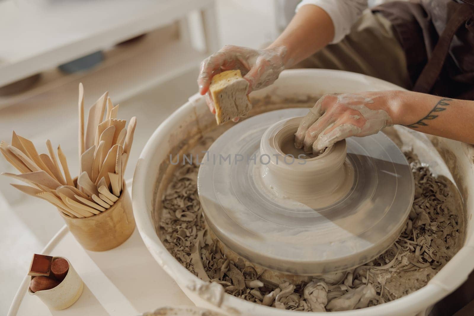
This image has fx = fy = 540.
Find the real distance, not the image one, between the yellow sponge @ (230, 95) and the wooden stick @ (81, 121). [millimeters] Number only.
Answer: 231
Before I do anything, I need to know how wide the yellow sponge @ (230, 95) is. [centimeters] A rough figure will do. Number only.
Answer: 7
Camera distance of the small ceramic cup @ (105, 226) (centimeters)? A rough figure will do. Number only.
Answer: 78
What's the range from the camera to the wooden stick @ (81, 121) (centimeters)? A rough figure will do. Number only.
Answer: 80
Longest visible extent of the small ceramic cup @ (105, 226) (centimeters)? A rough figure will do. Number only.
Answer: 9
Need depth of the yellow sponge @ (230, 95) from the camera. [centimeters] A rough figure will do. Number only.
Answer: 74
